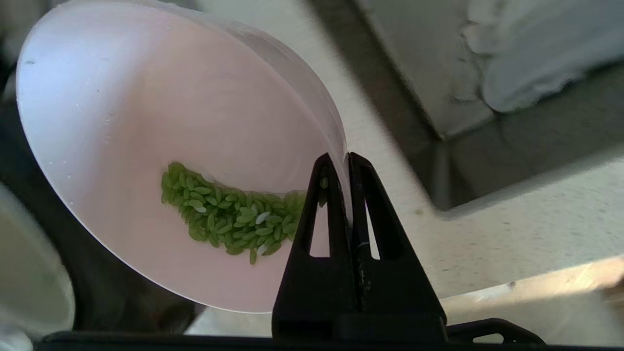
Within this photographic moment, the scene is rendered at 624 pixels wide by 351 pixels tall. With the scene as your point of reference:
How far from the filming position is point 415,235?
1.136 ft

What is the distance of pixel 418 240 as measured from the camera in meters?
0.346

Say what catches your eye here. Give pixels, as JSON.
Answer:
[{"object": "bowl", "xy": [160, 146]}]
